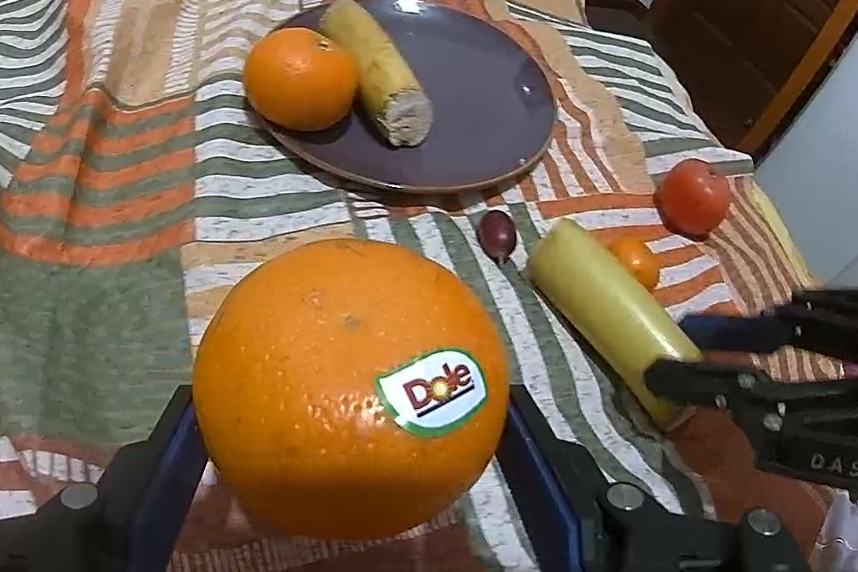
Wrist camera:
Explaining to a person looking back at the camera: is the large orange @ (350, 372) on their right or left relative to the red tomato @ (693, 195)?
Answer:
Right.
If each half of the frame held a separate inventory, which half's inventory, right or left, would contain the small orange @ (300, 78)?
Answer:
Left.
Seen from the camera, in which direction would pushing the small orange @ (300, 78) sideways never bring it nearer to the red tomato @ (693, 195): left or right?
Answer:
Left.
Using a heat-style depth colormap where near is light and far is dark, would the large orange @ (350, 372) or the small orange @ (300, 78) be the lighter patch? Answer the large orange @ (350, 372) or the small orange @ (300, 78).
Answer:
The large orange.
